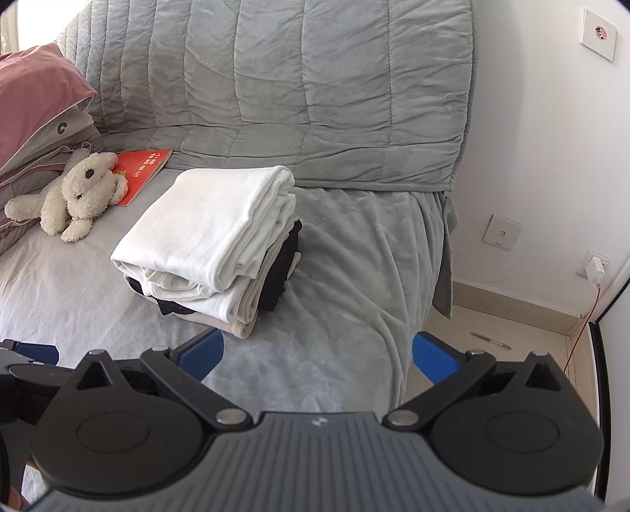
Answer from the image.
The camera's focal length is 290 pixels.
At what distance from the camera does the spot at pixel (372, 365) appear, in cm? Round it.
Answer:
27 cm
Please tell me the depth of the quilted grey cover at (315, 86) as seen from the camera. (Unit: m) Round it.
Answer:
0.41 m
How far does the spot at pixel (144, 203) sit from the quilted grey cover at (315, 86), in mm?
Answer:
371 mm
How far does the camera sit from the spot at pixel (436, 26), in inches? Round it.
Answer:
12 in
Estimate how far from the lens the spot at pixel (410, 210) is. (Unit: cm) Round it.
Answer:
40 cm
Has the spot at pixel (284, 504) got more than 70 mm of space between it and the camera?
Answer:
no
